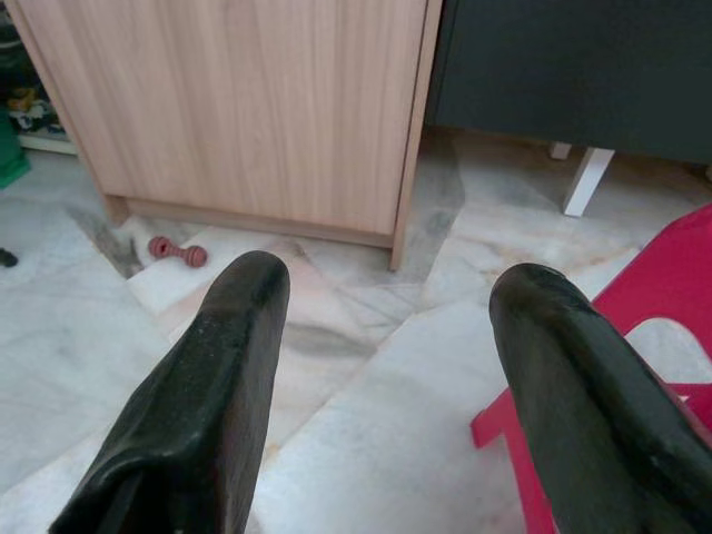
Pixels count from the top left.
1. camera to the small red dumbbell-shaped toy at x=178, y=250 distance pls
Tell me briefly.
Roughly 32.5 inches.
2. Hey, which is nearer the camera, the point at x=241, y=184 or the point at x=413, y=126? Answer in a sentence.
The closer one is the point at x=413, y=126.
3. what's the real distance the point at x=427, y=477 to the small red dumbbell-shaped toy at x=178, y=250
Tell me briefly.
Close to 22.4 inches.
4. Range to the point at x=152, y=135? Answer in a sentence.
The depth is 28.0 inches.
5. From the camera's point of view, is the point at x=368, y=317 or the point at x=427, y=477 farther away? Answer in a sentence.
The point at x=368, y=317 is more distant.
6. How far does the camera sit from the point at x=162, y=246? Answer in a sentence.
That's 32.5 inches.
